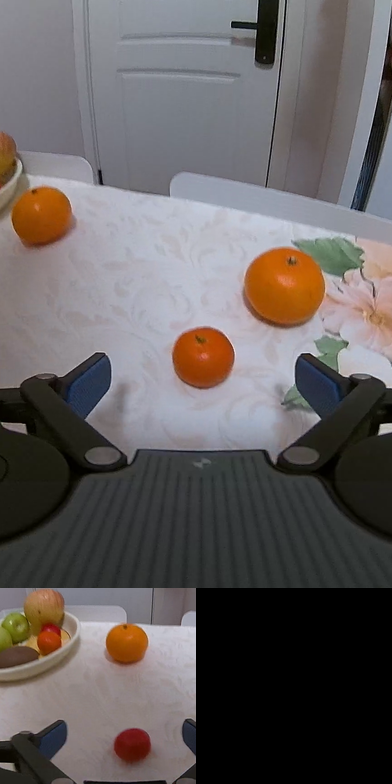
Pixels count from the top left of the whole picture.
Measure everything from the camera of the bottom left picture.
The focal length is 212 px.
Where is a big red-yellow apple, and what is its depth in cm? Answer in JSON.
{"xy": [44, 607], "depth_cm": 31.4}
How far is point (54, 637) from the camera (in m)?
0.30
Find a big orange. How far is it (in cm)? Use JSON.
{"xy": [126, 643], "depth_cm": 28.2}
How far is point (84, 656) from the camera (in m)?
0.32
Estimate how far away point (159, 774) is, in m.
0.17
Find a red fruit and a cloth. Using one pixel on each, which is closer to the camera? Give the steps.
Red fruit: pixel (132, 745), depth ≈ 17.5 cm
Cloth: pixel (170, 682), depth ≈ 27.3 cm
Depths: 17.5 < 27.3
Closer: red fruit
